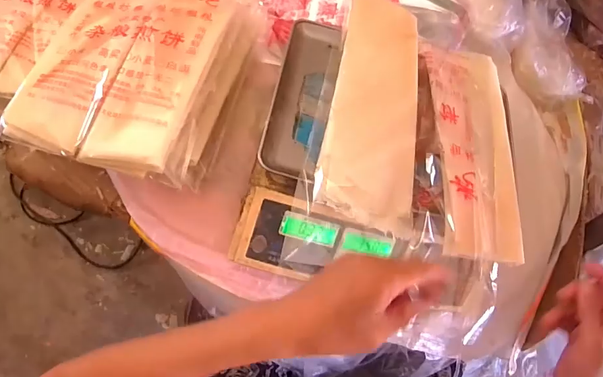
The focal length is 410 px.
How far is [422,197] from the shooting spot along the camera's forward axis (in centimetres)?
43.2

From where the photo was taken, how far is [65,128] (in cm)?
38.0

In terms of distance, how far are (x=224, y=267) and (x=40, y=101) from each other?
298mm

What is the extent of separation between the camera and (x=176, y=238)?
488mm

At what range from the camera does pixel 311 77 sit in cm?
49.2

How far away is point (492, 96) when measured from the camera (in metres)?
0.516

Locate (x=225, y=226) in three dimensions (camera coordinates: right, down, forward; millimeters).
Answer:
(-94, 49, 510)

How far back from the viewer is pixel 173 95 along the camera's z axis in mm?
404

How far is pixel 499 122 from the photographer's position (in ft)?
1.632

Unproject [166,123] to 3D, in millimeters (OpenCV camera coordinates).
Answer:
(-135, -64, 387)

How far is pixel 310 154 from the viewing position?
43.4cm

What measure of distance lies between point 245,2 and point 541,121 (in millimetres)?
600

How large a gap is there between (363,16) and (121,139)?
1.097ft

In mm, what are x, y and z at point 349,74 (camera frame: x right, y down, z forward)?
(58, -130, 457)

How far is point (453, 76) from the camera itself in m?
0.516

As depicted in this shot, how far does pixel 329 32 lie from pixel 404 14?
11.2cm
